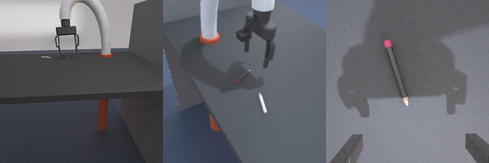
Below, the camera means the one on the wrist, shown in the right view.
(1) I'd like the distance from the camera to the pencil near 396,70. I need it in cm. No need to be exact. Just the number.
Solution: 16
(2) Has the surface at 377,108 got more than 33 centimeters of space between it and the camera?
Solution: no
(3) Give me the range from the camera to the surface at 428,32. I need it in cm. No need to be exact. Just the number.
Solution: 17
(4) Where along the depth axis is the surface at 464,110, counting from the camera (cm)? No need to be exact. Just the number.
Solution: 18
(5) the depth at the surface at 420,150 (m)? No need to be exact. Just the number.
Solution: 0.18
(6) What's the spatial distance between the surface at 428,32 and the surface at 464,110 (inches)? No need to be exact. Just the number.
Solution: 5
